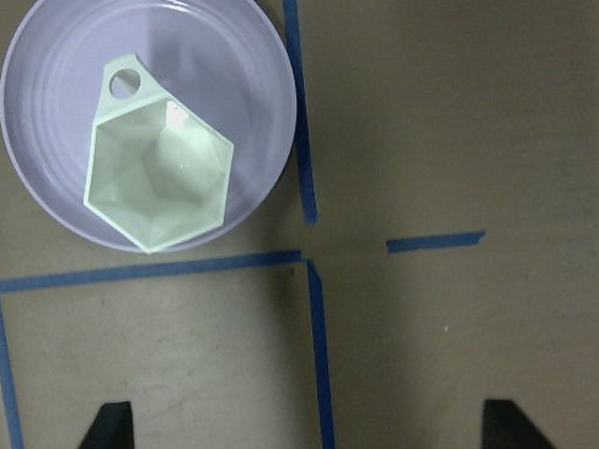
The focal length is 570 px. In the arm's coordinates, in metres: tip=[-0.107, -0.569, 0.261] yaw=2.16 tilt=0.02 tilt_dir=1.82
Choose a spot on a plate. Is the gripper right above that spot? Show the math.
Plate: at (204, 39)
Spot straight below the gripper: (276, 239)
Offset right in the image ≈ -0.049 m
Offset up in the image ≈ 0.144 m
Image right, in the arm's axes = (cos(yaw), sin(yaw)) = (cos(2.16), sin(2.16)) = (-0.556, 0.831)
Image up, in the arm's axes = (-sin(yaw), cos(yaw)) = (-0.831, -0.556)
Move = offset right × image right + offset up × image up = -0.049 × (-0.556, 0.831) + 0.144 × (-0.831, -0.556) = (-0.092, -0.121) m
Target = tip + move = (-0.107, -0.569) + (-0.092, -0.121) = (-0.199, -0.690) m
Length of the move = √((-0.092)² + (-0.121)²) = 0.152 m
Lined up (within 0.02 m)? 0.152 ≥ 0.02, so no
